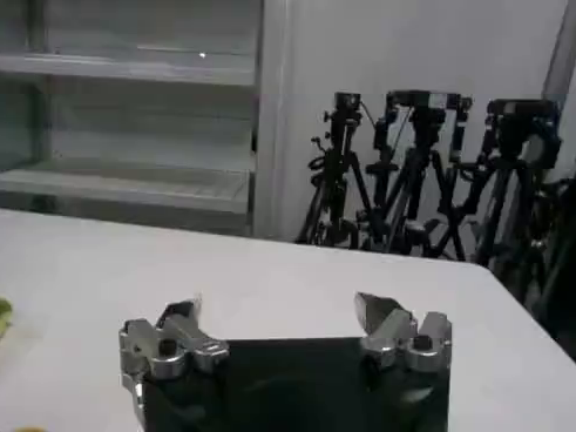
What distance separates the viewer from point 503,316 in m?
0.510

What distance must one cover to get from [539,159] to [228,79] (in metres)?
0.892

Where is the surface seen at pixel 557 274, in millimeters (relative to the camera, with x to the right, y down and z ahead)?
(807, 174, 1182)

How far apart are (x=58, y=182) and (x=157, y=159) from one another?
1.309ft

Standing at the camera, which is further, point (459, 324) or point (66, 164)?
point (66, 164)

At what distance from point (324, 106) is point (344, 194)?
1.869ft

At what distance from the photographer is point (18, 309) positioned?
431mm

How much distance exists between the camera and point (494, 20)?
1.499 m

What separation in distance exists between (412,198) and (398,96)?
33.2 centimetres

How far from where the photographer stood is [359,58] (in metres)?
1.542

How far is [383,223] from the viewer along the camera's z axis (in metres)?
1.269

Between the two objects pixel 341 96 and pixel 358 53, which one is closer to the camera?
pixel 341 96

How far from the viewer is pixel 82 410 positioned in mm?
310

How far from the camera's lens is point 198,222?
1.560 metres

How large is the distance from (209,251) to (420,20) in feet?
4.419

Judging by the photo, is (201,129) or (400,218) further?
(201,129)

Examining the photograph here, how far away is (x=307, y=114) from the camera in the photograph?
5.200 ft

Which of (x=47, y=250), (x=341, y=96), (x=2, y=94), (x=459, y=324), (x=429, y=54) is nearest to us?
(x=459, y=324)

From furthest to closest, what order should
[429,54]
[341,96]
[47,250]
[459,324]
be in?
[429,54] > [341,96] > [47,250] > [459,324]

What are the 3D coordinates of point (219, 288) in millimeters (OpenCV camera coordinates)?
(-92, 97, 520)

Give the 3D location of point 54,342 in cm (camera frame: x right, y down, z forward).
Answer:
(-24.0, 12.9, 38.5)

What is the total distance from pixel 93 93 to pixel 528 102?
1493 millimetres

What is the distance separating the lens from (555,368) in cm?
41.9
